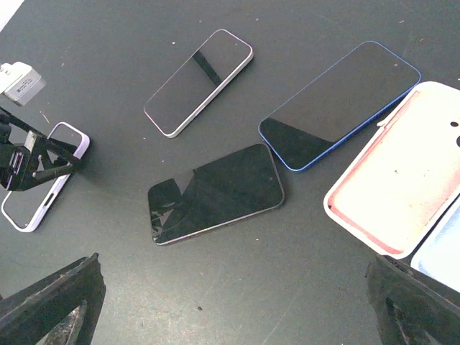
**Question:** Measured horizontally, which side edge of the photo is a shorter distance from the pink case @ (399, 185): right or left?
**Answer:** Right

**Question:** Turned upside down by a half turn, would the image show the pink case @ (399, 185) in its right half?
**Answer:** No

